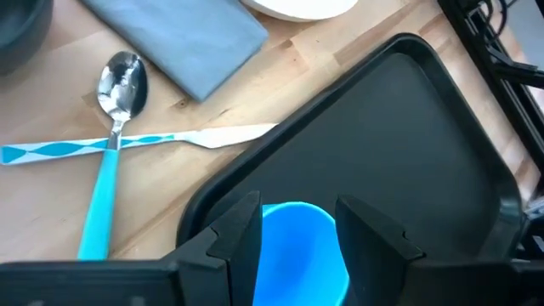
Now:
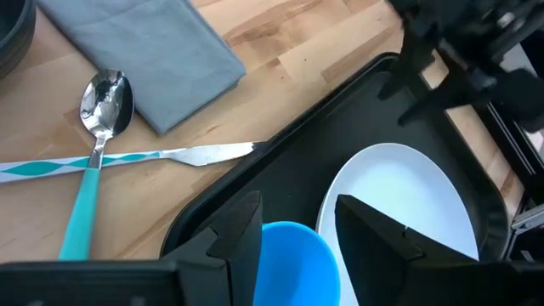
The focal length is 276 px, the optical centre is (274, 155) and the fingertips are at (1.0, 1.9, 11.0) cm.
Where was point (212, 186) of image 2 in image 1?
[225, 168]
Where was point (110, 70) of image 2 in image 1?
[126, 53]
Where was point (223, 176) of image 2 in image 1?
[235, 159]
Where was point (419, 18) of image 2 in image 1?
out of view
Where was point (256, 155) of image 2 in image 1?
[267, 138]
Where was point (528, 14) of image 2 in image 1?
out of view
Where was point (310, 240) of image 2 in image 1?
[321, 220]
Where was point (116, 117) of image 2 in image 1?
[133, 100]
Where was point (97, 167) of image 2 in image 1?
[115, 149]
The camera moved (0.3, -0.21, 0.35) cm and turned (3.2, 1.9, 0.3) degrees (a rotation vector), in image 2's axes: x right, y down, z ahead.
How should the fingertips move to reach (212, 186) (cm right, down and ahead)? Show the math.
Same point in image 1: (225, 168)
Lens distortion: small
Without the rotation = (225, 168) rotated by (-3.2, -1.9, -0.3) degrees = (215, 184)
Disparity in x = 215 - 212 = 3 px, too small to triangulate
Depth by eye: about 25.0 cm
Right of the camera = (x - centre x) * depth / focal length = (212 - 274) * 25.0 / 276 = -5.6 cm
Down from the camera = (y - centre y) * depth / focal length = (186 - 155) * 25.0 / 276 = 2.8 cm
From the fingertips = (right, down, depth) - fingertips = (-5.6, 2.8, 25.0) - (1.0, 1.9, 11.0) = (-6.6, 0.9, 14.0) cm
If I closed now, would that point be between the fingertips? no
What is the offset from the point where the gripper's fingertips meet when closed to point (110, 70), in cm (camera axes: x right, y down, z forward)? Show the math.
Same point in image 1: (126, 53)
Lens distortion: small
Without the rotation = (126, 53) rotated by (-3.2, -1.9, -0.3) degrees = (116, 69)
Disparity in x = 116 - 110 = 6 px, too small to triangulate
Depth by eye: about 22.8 cm
Right of the camera: about -13.7 cm
Down from the camera: about -7.2 cm
From the fingertips = (right, down, depth) - fingertips = (-13.7, -7.2, 22.8) - (1.0, 1.9, 11.0) = (-14.7, -9.1, 11.8) cm
If I closed now, would that point be between the fingertips? no
